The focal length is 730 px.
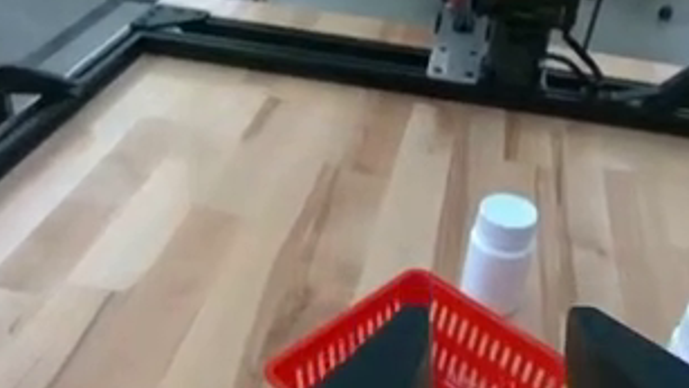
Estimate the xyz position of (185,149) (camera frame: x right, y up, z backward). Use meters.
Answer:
(-0.125, 0.035, -0.603)

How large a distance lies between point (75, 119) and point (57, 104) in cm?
1.8

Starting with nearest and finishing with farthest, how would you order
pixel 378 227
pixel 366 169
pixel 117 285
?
pixel 117 285
pixel 378 227
pixel 366 169

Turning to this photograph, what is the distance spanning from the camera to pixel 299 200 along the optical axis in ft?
1.80

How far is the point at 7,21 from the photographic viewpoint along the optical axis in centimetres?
295.1

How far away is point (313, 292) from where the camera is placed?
0.47 metres

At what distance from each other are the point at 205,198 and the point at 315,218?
8.3cm

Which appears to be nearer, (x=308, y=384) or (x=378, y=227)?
(x=308, y=384)

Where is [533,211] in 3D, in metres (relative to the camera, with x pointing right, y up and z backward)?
(0.115, -0.011, -0.430)

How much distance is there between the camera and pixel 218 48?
2.407 feet

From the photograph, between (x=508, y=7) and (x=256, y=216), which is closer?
(x=256, y=216)

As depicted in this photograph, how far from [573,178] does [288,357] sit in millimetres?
344

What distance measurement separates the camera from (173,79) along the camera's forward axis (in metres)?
0.70

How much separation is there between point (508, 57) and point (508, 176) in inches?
5.40

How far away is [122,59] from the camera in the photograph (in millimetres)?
712

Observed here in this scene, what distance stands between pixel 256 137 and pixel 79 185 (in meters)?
0.14

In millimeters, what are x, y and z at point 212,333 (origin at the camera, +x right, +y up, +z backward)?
(-76, -82, -436)

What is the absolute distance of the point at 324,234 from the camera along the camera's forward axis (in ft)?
1.70

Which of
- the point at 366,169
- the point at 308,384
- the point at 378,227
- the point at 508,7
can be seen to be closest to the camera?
the point at 308,384

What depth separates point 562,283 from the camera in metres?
0.48

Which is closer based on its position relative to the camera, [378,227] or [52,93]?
[378,227]

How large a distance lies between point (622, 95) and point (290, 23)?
1.204 feet

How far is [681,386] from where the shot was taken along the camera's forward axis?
2.87 inches
